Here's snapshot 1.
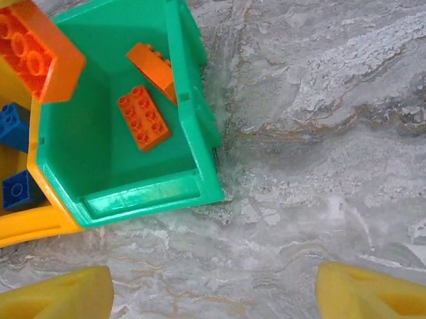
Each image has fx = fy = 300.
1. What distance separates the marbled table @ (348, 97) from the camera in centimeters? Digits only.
23.8
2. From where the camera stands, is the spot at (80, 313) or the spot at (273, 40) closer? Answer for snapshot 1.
spot at (80, 313)
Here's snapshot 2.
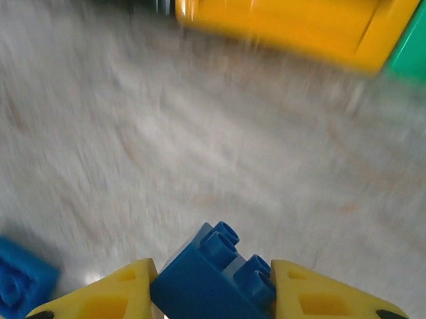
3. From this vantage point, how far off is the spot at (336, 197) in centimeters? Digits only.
17.4
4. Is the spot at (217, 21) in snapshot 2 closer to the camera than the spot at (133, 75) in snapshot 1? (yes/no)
Yes
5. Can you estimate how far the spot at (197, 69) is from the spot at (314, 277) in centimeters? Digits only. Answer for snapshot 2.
16.1
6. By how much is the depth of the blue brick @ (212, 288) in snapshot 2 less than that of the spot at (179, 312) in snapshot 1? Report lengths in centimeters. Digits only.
14.7
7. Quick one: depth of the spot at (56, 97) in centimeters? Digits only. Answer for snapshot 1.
16.9
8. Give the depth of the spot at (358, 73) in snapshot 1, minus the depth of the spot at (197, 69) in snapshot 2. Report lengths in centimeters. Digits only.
3.7
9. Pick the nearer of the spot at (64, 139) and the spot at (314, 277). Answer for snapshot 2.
spot at (314, 277)
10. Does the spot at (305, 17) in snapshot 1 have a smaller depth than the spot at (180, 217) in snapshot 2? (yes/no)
No
